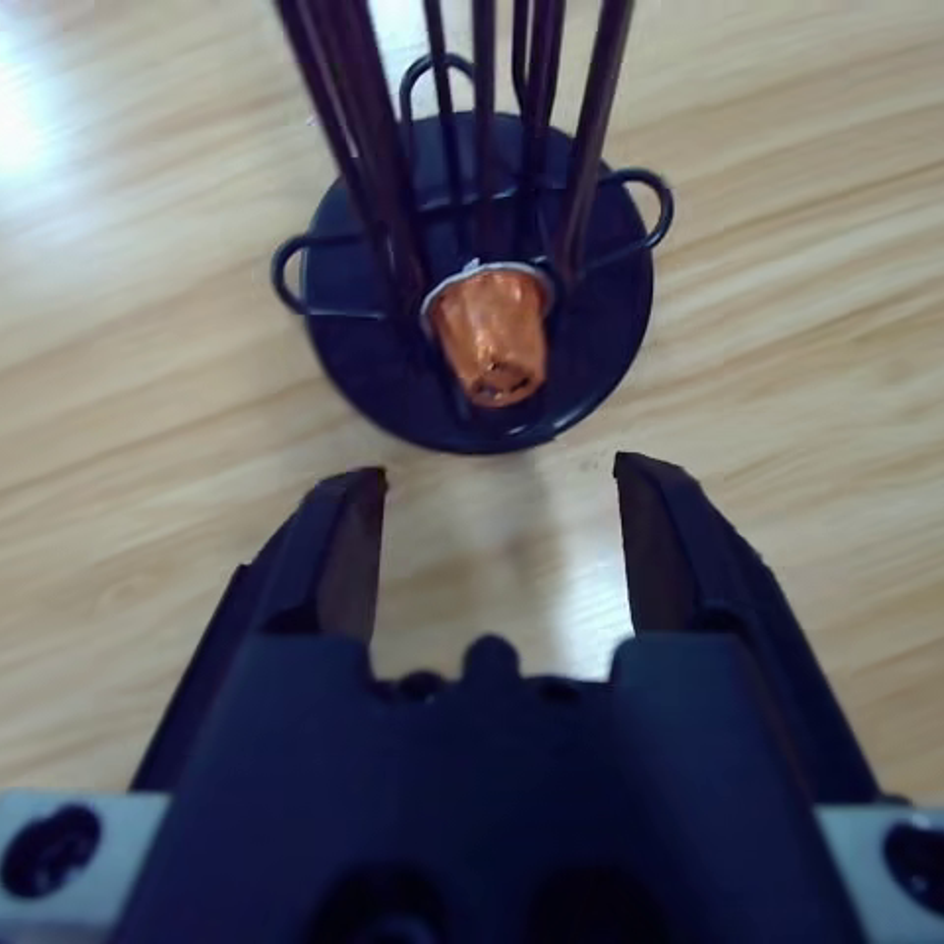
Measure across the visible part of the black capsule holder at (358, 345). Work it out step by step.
True size ~ 11.0 cm
Opposite edges: (309, 227), (667, 227)
Size in the image = 667 - 309 = 358 px
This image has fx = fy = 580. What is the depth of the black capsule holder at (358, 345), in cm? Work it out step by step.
Depth = focal length * true size / size in the image = 580 * 11.0 / 358 = 17.8 cm
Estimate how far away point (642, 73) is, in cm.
19.9
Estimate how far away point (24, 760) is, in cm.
17.6
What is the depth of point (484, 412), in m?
0.179
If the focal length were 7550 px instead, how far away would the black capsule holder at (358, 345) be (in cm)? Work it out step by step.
Depth = focal length * true size / size in the image = 7550 * 11.0 / 358 = 232.0 cm
